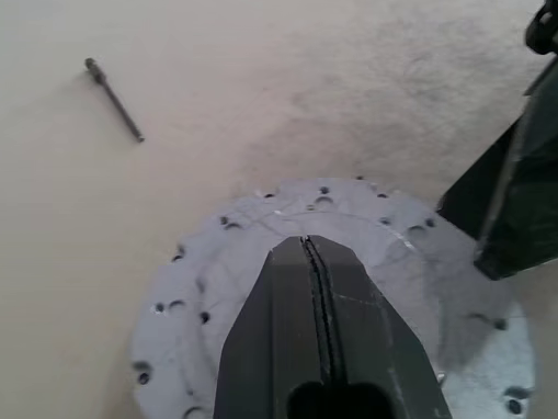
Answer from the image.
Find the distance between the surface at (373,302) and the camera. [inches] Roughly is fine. 3 inches
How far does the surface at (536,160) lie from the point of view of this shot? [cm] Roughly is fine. 8 centimetres
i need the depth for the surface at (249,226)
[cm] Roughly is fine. 12 centimetres
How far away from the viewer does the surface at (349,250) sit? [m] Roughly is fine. 0.09 metres
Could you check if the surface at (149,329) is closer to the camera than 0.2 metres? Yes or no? yes
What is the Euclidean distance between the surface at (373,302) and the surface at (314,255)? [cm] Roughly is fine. 2 centimetres
